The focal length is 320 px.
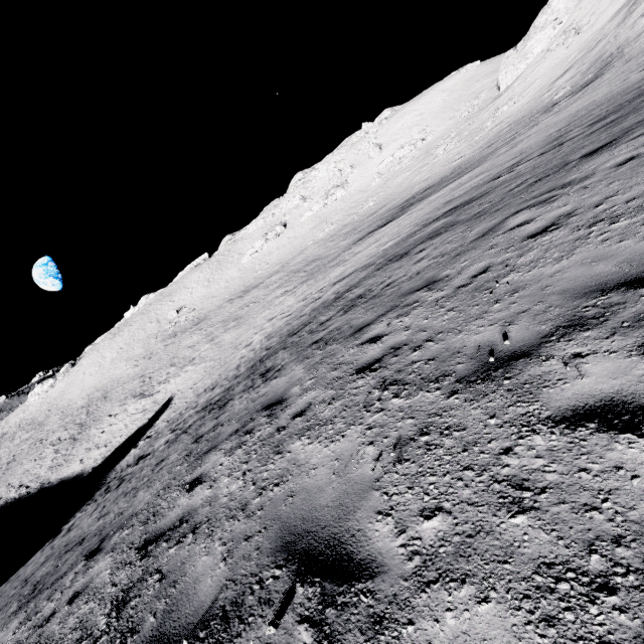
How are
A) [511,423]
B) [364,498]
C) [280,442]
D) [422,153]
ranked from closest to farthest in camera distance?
[511,423] → [364,498] → [280,442] → [422,153]

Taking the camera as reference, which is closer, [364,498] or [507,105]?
[364,498]

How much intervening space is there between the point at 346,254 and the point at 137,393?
31.1m

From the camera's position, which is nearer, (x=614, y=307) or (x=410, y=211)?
(x=614, y=307)

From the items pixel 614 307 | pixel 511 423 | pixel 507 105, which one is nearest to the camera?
pixel 511 423

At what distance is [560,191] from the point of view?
288 inches

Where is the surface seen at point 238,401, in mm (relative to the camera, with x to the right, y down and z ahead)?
(-2447, 2358, 9492)

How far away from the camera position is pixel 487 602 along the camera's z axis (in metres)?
1.76

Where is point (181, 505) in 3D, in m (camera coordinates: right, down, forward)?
(-2.26, 2.96, 5.19)

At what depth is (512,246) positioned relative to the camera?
20.3ft

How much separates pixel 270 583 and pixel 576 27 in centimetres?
5872

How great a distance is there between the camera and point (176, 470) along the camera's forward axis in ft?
23.5

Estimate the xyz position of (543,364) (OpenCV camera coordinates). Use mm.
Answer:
(2085, 402, 3025)

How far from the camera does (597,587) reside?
5.19 ft

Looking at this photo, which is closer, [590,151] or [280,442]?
[280,442]

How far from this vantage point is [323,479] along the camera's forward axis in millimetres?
3475

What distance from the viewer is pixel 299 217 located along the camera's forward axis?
70.2 metres

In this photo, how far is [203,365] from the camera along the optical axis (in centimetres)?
3312

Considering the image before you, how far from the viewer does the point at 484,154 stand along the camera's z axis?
3088cm

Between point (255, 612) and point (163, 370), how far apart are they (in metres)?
44.0

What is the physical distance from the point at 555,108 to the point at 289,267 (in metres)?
36.0

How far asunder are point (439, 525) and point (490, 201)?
37.6ft

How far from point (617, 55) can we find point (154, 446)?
1781 inches
